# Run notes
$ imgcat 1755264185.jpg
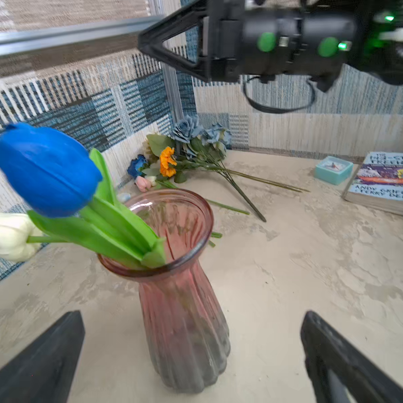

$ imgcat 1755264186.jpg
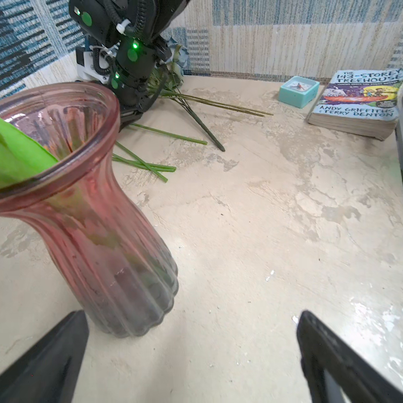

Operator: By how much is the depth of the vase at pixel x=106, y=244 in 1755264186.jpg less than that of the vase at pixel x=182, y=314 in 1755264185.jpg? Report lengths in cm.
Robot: 5.3 centimetres
